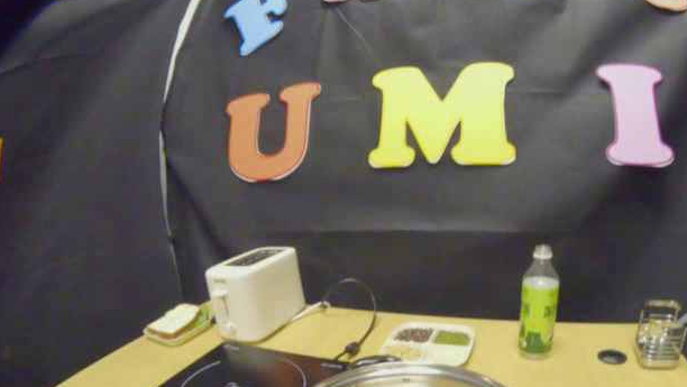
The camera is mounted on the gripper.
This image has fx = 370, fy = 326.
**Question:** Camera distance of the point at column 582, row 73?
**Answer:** Relative to the camera, the point at column 582, row 73 sits at a depth of 27.3 inches.

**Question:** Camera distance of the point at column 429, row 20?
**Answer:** Relative to the camera, the point at column 429, row 20 sits at a depth of 34.2 inches.

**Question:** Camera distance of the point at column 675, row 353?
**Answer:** Relative to the camera, the point at column 675, row 353 sits at a depth of 12.8 inches.

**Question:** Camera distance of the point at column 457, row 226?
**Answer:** Relative to the camera, the point at column 457, row 226 sits at a depth of 31.5 inches.

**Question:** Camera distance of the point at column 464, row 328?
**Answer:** Relative to the camera, the point at column 464, row 328 sits at a depth of 23.6 inches.

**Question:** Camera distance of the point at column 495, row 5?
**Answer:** Relative to the camera, the point at column 495, row 5 sits at a depth of 31.4 inches.

